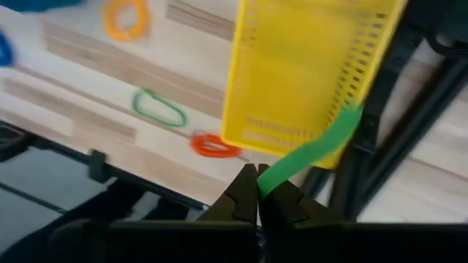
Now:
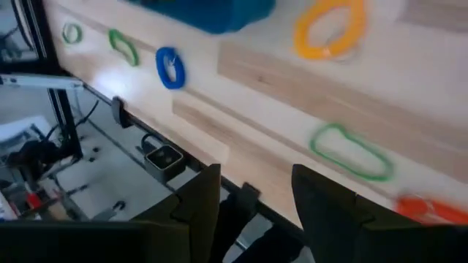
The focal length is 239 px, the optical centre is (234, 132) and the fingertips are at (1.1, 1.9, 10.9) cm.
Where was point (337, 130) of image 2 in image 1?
[148, 93]
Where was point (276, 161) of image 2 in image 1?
[112, 124]
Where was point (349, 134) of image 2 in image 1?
[155, 95]
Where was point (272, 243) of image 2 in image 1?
[114, 195]
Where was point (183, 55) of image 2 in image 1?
[3, 31]
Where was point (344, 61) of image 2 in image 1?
[141, 43]
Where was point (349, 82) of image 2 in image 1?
[147, 58]
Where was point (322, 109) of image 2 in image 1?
[136, 79]
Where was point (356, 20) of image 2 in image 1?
[141, 14]
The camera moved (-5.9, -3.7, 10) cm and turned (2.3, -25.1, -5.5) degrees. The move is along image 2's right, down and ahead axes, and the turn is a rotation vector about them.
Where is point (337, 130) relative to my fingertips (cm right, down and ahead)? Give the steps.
Same point in image 1: (148, 93)
Lens distortion: small
Without the rotation = (148, 93) rotated by (-2.3, 25.1, 5.5) degrees = (260, 102)
Disparity in x = 260 - 337 = -77 px
Pixels from centre = 260 - 234 = 26 px
Depth = (focal length * move right - pixels from centre * move ahead) / disparity = (239 * (-5.9) - 26 * 10) / (-77) = (-1410.1 - 260) / (-77) = -1670.1 / (-77) = 21.7 cm
Right of the camera = (x - centre x) * depth / focal length = (337 - 234) * 21.7 / 239 = 9.4 cm
Down from the camera = (y - centre y) * depth / focal length = (130 - 132) * 21.7 / 239 = -0.2 cm
From the fingertips = (right, down, depth) - fingertips = (9.4, -0.2, 21.7) - (1.1, 1.9, 10.9) = (8.3, -2.1, 10.8) cm
Between the fingers? no
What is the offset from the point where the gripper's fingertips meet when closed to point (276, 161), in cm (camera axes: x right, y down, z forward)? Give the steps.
Same point in image 1: (112, 124)
Lens distortion: small
Without the rotation = (112, 124) rotated by (-2.3, 25.1, 5.5) degrees = (227, 128)
Disparity in x = 227 - 276 = -49 px
Pixels from centre = 227 - 234 = -7 px
Depth = (focal length * move right - pixels from centre * move ahead) / disparity = (239 * (-5.9) - (-7) * 10) / (-49) = (-1410.1 - (-70)) / (-49) = -1340.1 / (-49) = 27.3 cm
Right of the camera = (x - centre x) * depth / focal length = (276 - 234) * 27.3 / 239 = 4.8 cm
Down from the camera = (y - centre y) * depth / focal length = (161 - 132) * 27.3 / 239 = 3.3 cm
From the fingertips = (right, down, depth) - fingertips = (4.8, 3.3, 27.3) - (1.1, 1.9, 10.9) = (3.7, 1.4, 16.4) cm
Between the fingers? no
